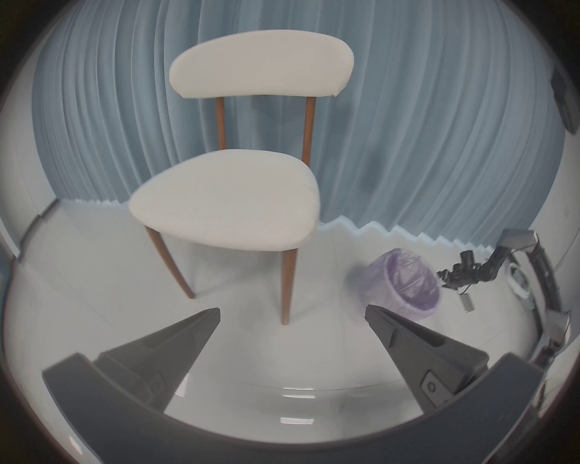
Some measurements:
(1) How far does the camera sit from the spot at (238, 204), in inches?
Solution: 9.4 inches.
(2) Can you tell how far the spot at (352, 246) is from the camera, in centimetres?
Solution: 76.5 centimetres.
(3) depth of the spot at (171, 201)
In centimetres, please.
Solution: 23.3 centimetres.
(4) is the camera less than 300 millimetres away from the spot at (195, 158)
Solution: No.
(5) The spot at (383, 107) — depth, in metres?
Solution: 0.447 metres.
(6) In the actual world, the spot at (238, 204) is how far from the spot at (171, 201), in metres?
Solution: 0.128 metres.
